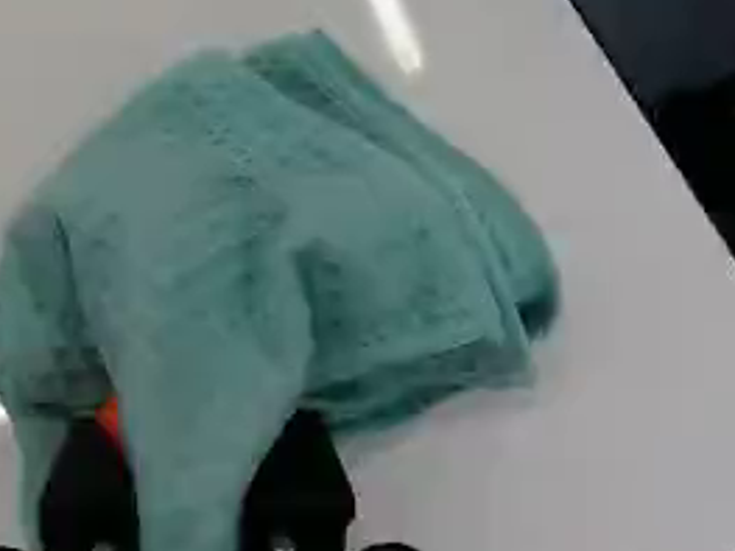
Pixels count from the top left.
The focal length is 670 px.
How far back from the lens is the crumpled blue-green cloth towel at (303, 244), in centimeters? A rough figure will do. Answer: Approximately 15 centimeters
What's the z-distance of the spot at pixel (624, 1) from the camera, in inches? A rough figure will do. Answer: Approximately 53 inches
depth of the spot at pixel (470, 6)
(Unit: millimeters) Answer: Approximately 280 millimeters
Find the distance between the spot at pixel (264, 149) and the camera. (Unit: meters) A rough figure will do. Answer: Approximately 0.17 meters
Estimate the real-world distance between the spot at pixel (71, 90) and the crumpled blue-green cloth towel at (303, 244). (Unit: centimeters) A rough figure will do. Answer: Approximately 14 centimeters
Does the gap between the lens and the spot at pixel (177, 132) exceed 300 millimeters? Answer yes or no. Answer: No
